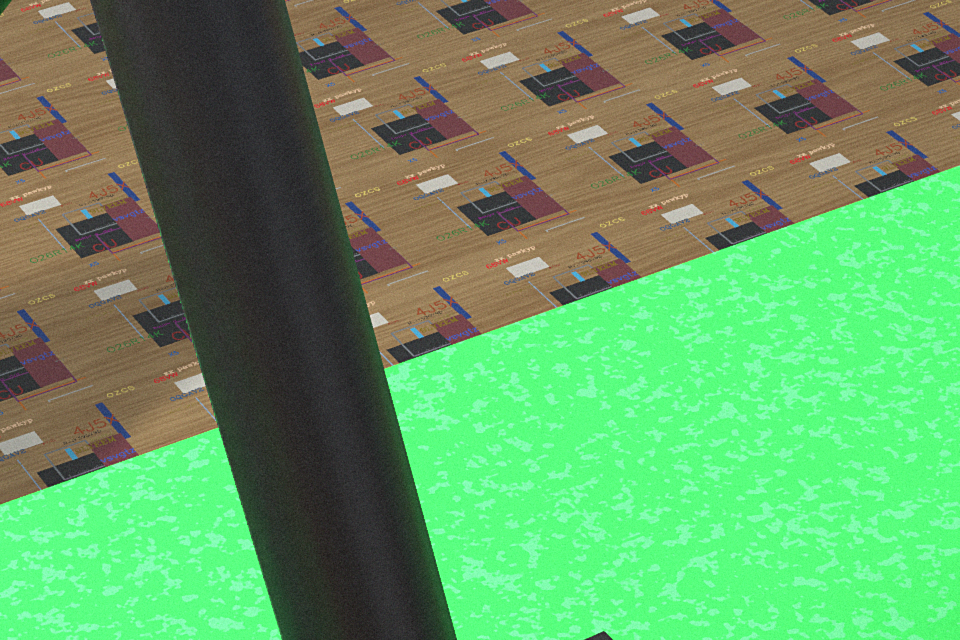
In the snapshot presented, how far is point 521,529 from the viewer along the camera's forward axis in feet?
5.365

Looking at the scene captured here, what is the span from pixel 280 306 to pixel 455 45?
2.465 m

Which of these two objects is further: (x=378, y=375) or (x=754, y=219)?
(x=754, y=219)

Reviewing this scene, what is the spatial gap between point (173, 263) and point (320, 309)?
0.049m

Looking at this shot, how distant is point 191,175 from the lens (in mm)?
1019

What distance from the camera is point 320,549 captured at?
1081 millimetres

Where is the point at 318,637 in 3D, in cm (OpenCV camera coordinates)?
(-5.4, 10.6, 110.1)

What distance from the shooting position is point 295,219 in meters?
1.031

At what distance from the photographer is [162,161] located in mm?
1020

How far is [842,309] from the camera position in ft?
5.859

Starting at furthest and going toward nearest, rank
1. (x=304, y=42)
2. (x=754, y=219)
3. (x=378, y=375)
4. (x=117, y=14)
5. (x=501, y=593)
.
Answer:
(x=304, y=42)
(x=754, y=219)
(x=501, y=593)
(x=378, y=375)
(x=117, y=14)

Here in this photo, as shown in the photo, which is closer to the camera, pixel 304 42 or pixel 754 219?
pixel 754 219

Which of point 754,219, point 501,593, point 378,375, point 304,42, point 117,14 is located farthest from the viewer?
point 304,42

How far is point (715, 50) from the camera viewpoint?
136.43 inches

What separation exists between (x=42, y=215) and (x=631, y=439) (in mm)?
1628

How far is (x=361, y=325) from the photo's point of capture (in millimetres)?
1064

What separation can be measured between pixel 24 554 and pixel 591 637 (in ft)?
0.956

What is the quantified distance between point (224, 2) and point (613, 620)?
64.4 cm

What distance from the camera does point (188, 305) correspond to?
1.053 meters

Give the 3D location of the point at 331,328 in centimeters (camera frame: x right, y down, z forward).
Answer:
(-4.7, 0.3, 105.1)

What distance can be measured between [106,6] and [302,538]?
0.193 meters

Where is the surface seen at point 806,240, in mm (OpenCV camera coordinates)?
(183, -44, 1842)
